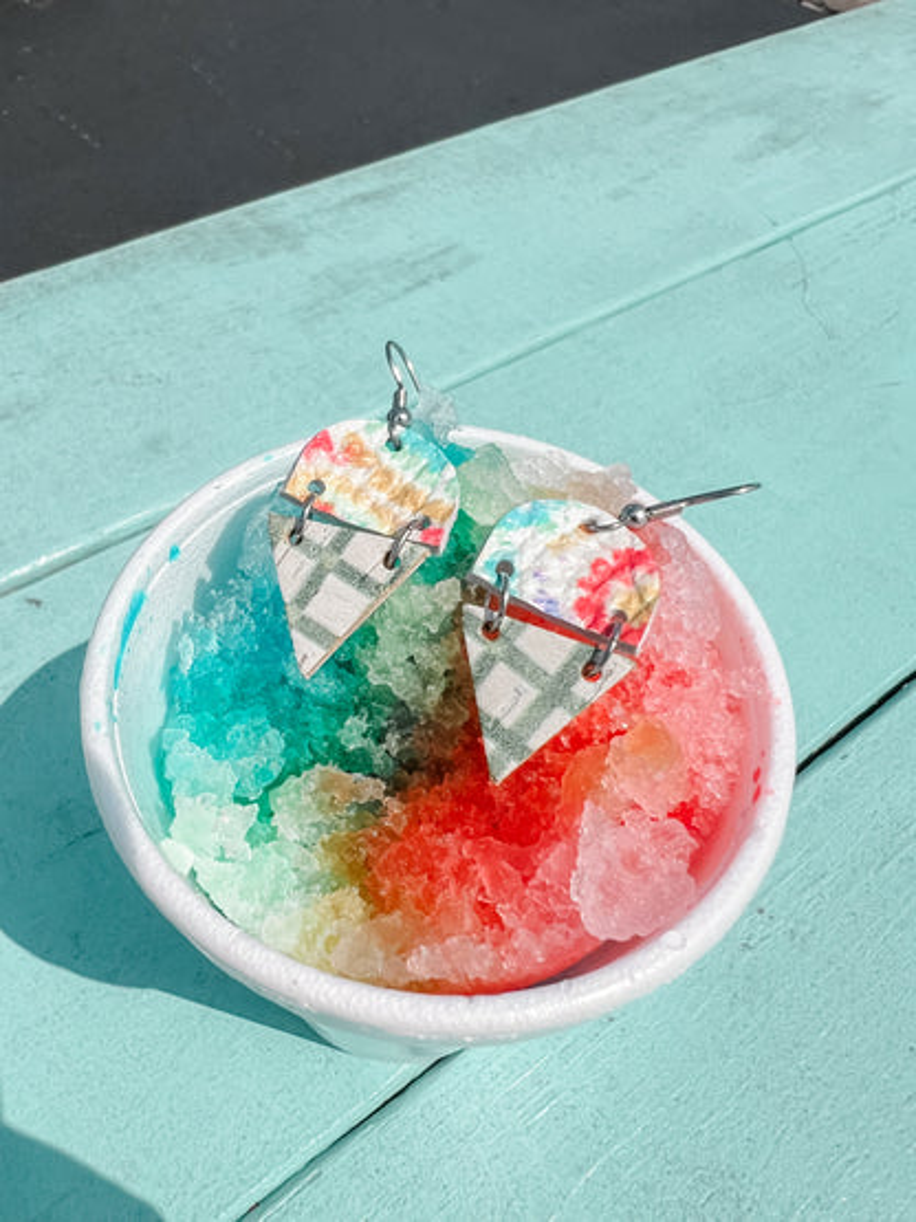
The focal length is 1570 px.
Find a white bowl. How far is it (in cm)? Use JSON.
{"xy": [320, 991], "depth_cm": 21.0}
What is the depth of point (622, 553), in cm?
24.5
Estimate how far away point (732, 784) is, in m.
0.241
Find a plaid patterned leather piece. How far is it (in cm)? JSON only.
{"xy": [529, 685], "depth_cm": 23.6}
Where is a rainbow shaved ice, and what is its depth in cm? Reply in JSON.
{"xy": [415, 784], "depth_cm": 24.7}
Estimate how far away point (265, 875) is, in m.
0.231
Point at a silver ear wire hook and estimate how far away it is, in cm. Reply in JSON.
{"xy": [663, 509], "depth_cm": 24.3}
